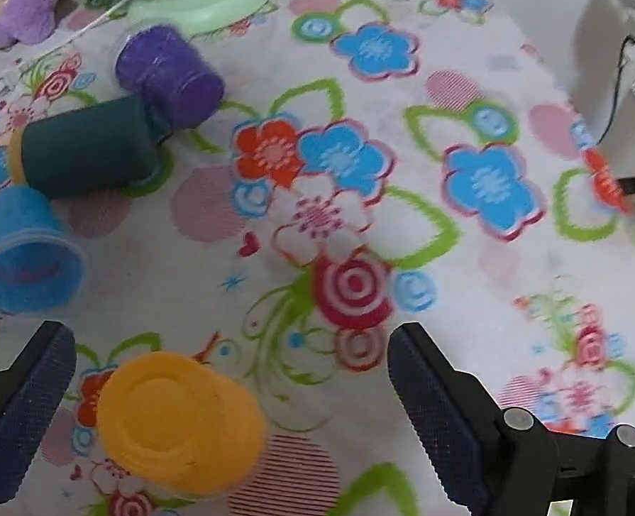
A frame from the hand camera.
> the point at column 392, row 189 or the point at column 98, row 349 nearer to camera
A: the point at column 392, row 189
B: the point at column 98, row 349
B: the point at column 98, row 349
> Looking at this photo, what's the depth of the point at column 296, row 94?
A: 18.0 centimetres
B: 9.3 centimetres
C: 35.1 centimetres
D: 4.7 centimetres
C: 35.1 centimetres
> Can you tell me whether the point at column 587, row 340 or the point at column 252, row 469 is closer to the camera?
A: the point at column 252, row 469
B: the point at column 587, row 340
A: the point at column 252, row 469
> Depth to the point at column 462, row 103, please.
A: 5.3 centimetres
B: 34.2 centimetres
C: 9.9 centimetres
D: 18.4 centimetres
B: 34.2 centimetres
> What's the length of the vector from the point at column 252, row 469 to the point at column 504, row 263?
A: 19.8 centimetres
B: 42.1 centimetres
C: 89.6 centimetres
A: 19.8 centimetres
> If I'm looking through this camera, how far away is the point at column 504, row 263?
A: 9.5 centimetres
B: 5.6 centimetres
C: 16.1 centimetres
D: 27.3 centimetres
D: 27.3 centimetres
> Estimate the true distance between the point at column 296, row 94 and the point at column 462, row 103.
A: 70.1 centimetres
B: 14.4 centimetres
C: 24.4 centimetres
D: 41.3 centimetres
B: 14.4 centimetres
